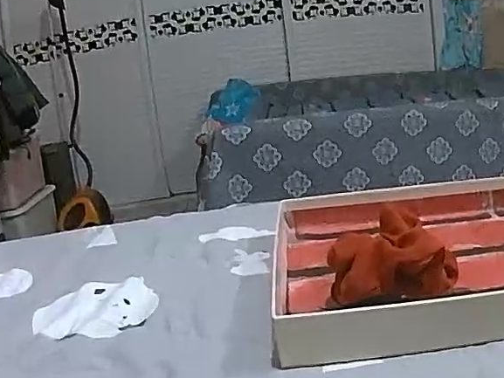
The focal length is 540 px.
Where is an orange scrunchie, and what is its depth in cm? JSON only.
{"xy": [402, 262], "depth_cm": 31.5}
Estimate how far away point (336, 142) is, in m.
1.597
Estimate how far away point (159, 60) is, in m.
3.353
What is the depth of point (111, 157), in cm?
349.4
